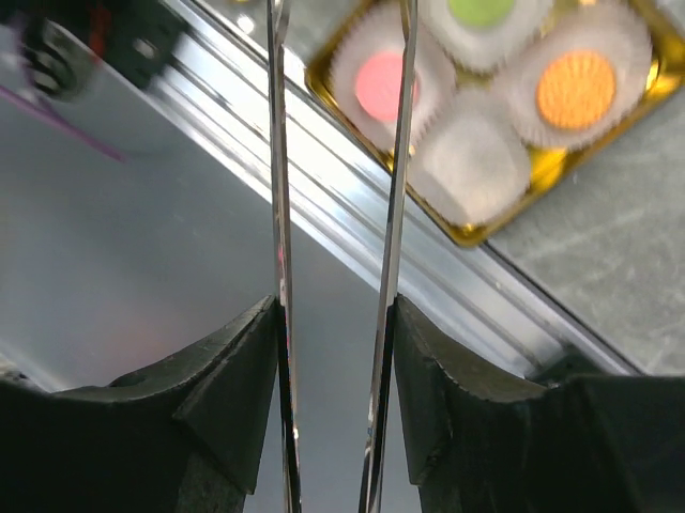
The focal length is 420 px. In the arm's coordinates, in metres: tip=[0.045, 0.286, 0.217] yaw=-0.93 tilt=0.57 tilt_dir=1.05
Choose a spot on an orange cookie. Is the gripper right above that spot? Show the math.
Orange cookie: pixel (576, 89)
Spot straight below the gripper: (409, 193)
Gap right in the picture: about 0.107 m
Gap up in the picture: about 0.075 m
Picture right, in the arm's axes = (cos(yaw), sin(yaw)) = (cos(-0.93), sin(-0.93)) = (0.598, -0.802)
Picture up, in the arm's axes = (-sin(yaw), cos(yaw)) = (0.802, 0.598)
Move = gap right * picture right + gap up * picture up = 0.107 * (0.598, -0.802) + 0.075 * (0.802, 0.598) = (0.124, -0.041) m
New position = tip + move = (0.045, 0.286) + (0.124, -0.041) = (0.169, 0.245) m
Length of the move = sqrt(0.124^2 + (-0.041)^2) = 0.131 m
Lined up (within 0.02 m)? 0.131 >= 0.02, so no
